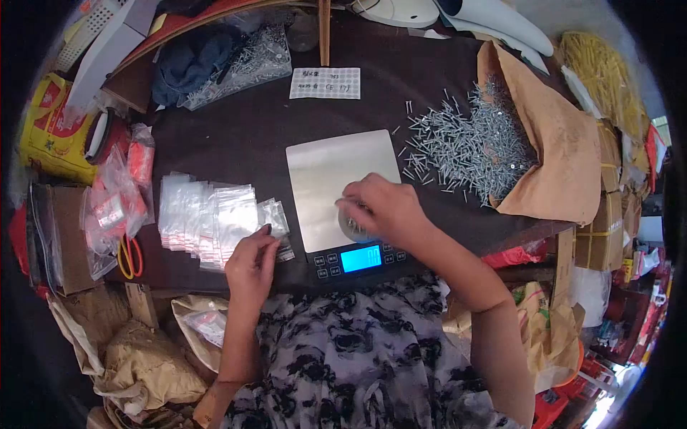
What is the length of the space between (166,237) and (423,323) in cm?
46.6

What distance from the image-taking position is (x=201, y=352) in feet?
1.291

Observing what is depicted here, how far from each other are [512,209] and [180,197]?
62.2 centimetres

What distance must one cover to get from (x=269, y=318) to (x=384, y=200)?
13.74 inches

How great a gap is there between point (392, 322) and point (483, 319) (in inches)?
5.83

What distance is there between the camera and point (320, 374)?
0.206 meters

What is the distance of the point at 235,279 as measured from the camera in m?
0.246

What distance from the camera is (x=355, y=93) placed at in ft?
1.153

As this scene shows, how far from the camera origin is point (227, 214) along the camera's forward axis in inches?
13.08

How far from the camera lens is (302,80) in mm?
348

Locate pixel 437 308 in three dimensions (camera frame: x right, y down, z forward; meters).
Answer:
(0.171, 0.174, 0.350)

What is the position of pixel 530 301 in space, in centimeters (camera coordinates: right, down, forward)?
(61.4, 29.2, 48.1)

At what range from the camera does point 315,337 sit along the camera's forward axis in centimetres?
27.0

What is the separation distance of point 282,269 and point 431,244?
0.237 m

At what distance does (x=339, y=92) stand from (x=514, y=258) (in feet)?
2.240

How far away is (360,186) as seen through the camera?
244 millimetres

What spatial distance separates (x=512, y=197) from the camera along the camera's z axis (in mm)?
320

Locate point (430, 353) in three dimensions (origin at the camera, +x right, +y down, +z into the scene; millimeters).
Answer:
(114, 185, 231)
